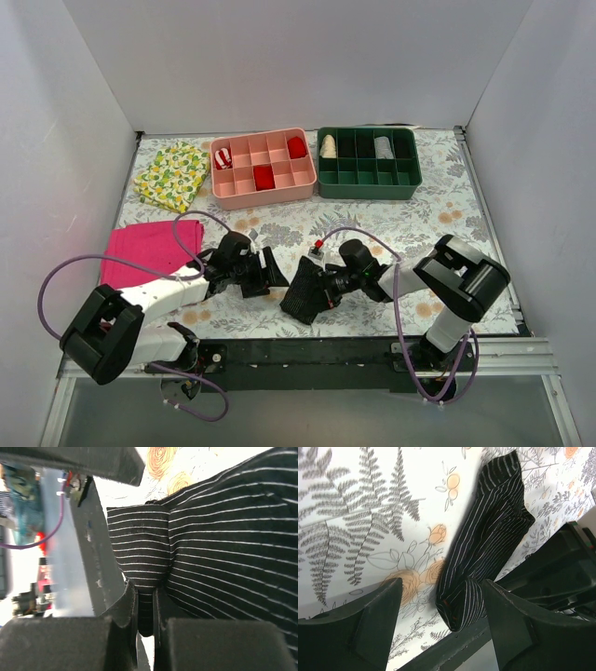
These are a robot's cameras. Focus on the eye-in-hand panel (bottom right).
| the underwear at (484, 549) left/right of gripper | Right |
